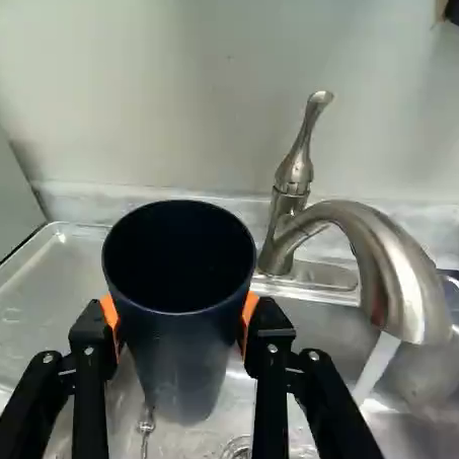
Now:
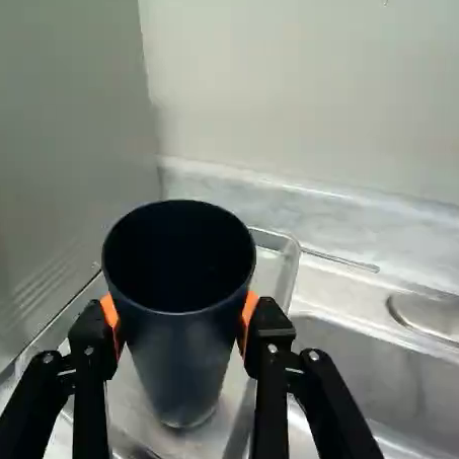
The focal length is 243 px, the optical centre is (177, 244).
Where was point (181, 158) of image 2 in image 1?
[55, 181]
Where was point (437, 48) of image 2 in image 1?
[179, 94]
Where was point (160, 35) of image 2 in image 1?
[13, 92]
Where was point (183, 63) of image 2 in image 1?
[36, 110]
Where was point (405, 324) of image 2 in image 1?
hidden
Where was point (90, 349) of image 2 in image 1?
on the gripper
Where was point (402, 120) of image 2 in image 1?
[180, 139]
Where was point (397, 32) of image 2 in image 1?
[154, 87]
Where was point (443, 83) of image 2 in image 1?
[191, 114]
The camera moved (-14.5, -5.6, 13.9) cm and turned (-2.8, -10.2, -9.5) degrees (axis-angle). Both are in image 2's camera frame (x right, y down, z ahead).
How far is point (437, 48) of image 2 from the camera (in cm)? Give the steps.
Match in image 1: (179, 94)
Lens distortion: too large to triangulate
Depth by eye ~ 22.2 cm
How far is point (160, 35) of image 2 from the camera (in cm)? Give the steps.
Match in image 1: (13, 92)
Lens distortion: small
With the camera's turn undone = (13, 92) rotated by (2.8, 10.2, 9.5) degrees = (91, 69)
Disparity in x = 91 - 160 = -69 px
Pixels from centre = 91 - 177 = -86 px
Depth = (focal length * move right - pixels from centre * move ahead) / disparity = (243 * (-14.5) - (-86) * 13.9) / (-69) = (-3523.5 - (-1195.4)) / (-69) = -2328.1 / (-69) = 33.7 cm
